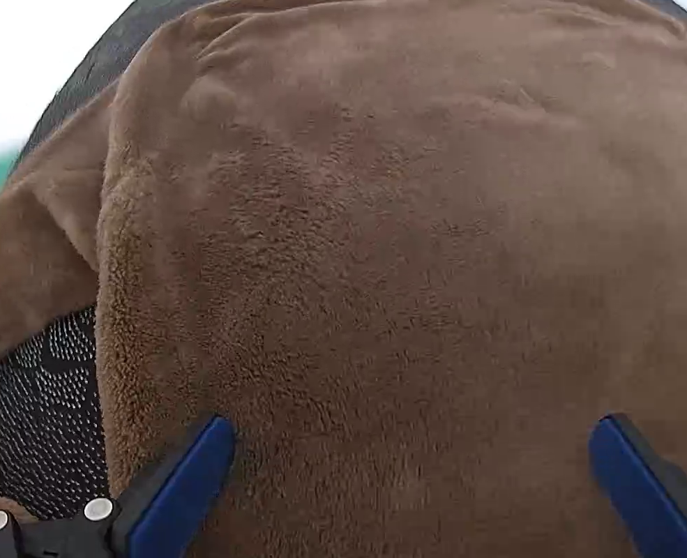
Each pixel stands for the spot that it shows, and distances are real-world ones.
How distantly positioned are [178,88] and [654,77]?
272 mm

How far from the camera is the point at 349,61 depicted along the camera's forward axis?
0.625 feet

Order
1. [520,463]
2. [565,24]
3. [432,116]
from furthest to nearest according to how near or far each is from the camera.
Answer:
[565,24] > [432,116] > [520,463]

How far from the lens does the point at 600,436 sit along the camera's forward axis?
3.45 inches

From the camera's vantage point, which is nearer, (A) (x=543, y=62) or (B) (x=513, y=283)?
(B) (x=513, y=283)

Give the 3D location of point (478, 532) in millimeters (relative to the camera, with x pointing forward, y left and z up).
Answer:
(85, -30, -61)

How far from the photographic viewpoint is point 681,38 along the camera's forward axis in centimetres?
23.7

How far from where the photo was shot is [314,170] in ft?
0.48

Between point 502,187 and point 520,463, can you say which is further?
point 502,187

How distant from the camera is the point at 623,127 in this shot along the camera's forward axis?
0.16 m

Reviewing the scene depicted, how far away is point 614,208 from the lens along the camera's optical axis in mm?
132

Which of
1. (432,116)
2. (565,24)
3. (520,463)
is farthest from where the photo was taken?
(565,24)

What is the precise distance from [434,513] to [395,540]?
0.01 meters

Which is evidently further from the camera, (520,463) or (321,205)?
(321,205)

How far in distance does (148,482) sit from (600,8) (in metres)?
0.40

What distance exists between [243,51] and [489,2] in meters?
0.17

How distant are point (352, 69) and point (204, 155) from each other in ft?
0.27

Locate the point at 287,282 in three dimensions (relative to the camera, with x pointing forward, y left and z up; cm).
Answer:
(12.5, 1.6, -0.1)

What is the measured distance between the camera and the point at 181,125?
0.16 meters

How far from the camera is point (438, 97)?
0.17 meters

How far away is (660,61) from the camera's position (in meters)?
0.21

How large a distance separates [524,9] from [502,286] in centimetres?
24.0

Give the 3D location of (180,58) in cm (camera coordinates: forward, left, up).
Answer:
(19.2, 9.0, 11.4)
